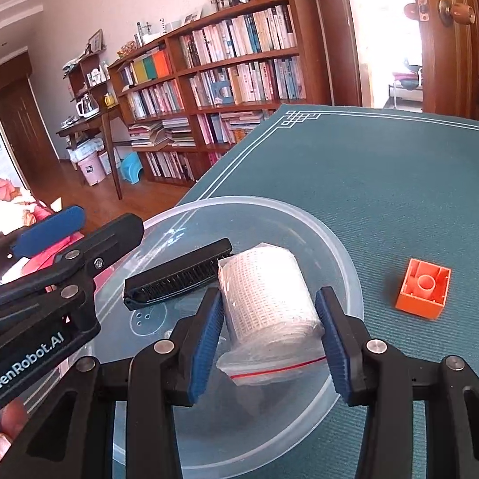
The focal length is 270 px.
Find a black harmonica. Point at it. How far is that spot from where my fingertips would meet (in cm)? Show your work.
Where the fingertips would meet: at (269, 299), depth ≈ 12.9 cm
Black harmonica: at (179, 275), depth ≈ 19.6 cm
Ahead = object depth − fingertip depth = 19.6 − 12.9 = 6.7 cm
Right of the fingertips ≈ -6.8 cm
Down from the fingertips ≈ 0.2 cm
Total distance = √(ahead² + right² + down²) = √(6.7² + (-6.8)² + 0.2²) = 9.5 cm
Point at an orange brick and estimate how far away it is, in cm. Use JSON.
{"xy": [425, 288], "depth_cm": 15.5}
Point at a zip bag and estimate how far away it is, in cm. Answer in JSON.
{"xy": [266, 297], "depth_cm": 9.6}
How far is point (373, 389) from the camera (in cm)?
6.1
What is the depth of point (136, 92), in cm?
169.2
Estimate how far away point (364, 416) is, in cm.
11.7
